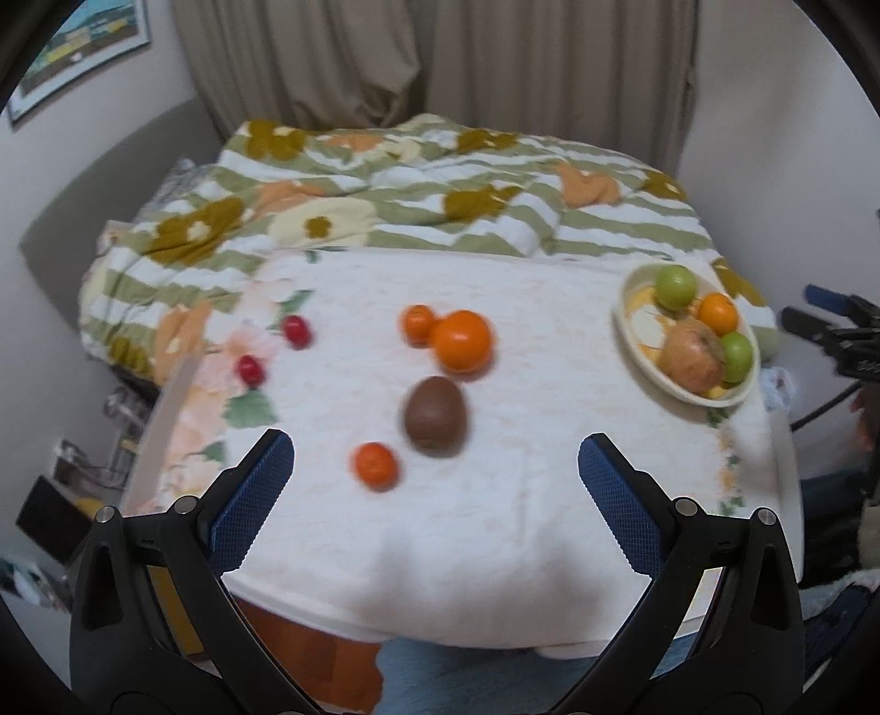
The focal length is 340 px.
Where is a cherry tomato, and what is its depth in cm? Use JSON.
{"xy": [295, 326], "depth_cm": 32.2}
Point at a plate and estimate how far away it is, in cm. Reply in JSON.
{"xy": [639, 319], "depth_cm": 32.8}
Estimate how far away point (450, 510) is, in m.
0.234
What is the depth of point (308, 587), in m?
0.194
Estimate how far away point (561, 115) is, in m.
1.104
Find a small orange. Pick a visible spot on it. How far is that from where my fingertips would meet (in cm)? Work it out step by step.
Where the fingertips would meet: at (437, 425), depth ≈ 13.1 cm
Small orange: at (462, 336), depth ≈ 28.4 cm
Forward = object depth − fingertip depth = 28.4 − 13.1 = 15.3 cm
Right of the fingertips ≈ 2.1 cm
Down from the fingertips ≈ -3.6 cm
Distance = √(forward² + right² + down²) = √(15.3² + 2.1² + (-3.6)²) = 15.9 cm
